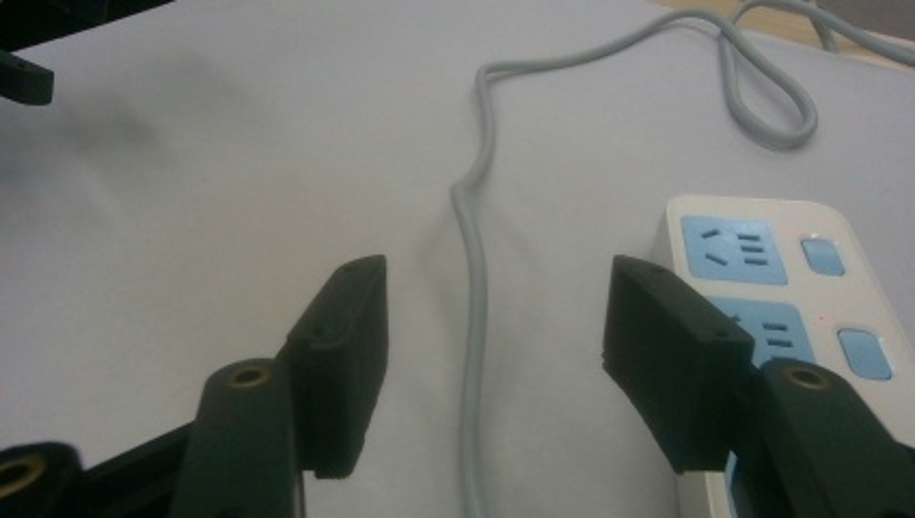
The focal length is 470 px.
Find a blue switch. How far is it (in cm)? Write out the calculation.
Pixel: (868, 363)
Edge pixels: (853, 329), (875, 379)
Apparent span = √((875 - 853)² + (379 - 329)²) = 55 px
Physical span ≈ 1.7 cm
Depth = focal length · physical span / apparent span = 470 · 1.7 / 55 = 14.5 cm
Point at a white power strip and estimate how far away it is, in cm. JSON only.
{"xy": [767, 253], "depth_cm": 17.9}
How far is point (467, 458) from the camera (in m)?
0.164
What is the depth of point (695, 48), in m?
0.336
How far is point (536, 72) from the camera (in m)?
0.331
